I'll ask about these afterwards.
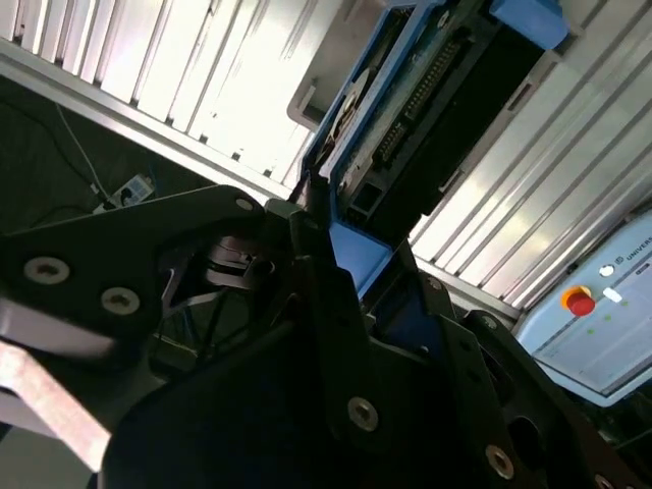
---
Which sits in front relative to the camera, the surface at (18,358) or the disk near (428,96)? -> surface at (18,358)
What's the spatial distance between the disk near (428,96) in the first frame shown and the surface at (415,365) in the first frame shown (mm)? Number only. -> 67
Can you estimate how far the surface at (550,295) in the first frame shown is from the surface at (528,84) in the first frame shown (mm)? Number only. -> 275
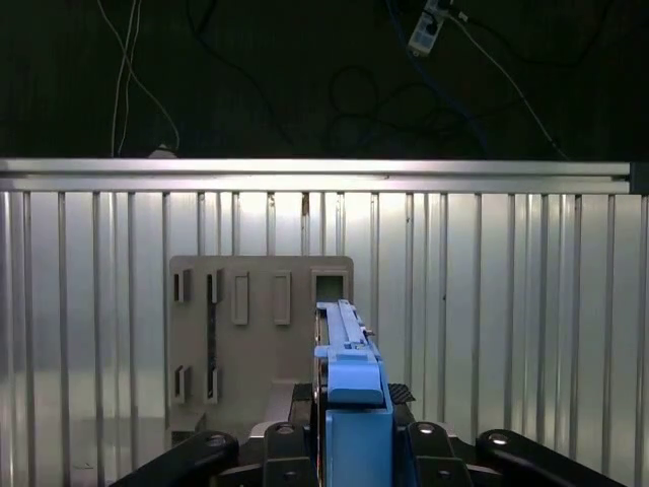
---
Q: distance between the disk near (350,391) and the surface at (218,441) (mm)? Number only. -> 41
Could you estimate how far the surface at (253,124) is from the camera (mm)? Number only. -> 1287
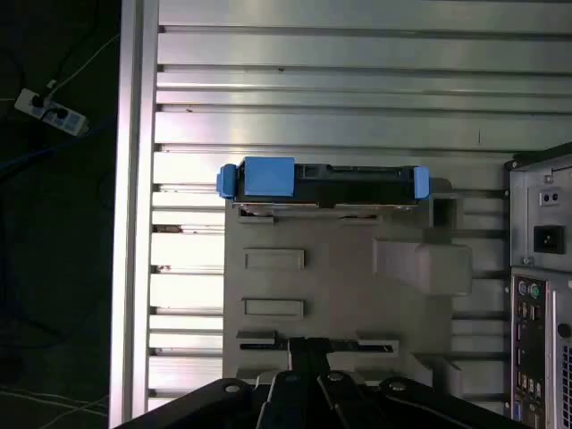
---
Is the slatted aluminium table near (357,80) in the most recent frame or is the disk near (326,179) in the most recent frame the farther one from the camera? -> slatted aluminium table
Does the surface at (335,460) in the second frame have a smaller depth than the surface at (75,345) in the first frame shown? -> no
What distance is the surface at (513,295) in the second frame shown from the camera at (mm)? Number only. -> 468
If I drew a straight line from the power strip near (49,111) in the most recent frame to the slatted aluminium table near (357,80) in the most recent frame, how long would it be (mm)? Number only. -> 1185
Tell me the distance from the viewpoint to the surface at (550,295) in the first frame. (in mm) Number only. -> 521
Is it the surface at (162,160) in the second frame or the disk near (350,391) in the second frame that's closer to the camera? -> disk near (350,391) in the second frame
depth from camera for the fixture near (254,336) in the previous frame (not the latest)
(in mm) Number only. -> 455
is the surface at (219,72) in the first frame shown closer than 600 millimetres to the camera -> yes
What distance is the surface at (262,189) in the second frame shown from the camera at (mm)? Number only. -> 460
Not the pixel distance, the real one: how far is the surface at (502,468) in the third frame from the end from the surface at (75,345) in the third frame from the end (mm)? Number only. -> 72
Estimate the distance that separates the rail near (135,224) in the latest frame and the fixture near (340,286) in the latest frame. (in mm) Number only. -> 209
